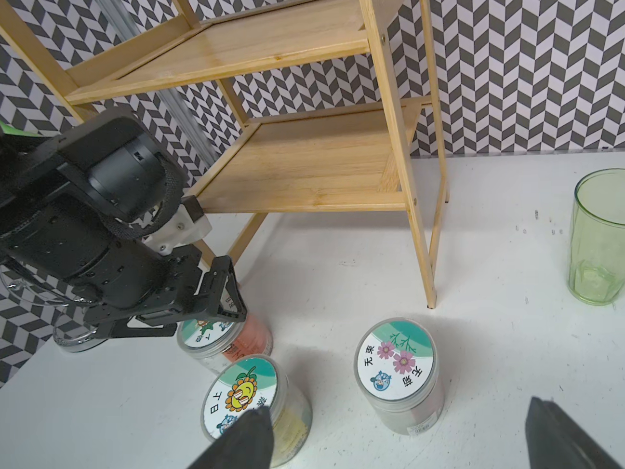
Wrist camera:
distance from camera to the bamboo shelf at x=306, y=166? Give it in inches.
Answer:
16.2 in
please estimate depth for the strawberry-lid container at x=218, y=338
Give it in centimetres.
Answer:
40.5 cm
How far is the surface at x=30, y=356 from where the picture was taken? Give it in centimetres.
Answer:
64.6 cm
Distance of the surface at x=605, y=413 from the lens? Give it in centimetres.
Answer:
26.1 cm
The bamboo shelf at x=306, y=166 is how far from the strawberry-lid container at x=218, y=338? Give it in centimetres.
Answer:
21.7 cm
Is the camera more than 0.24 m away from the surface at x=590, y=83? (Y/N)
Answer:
Y
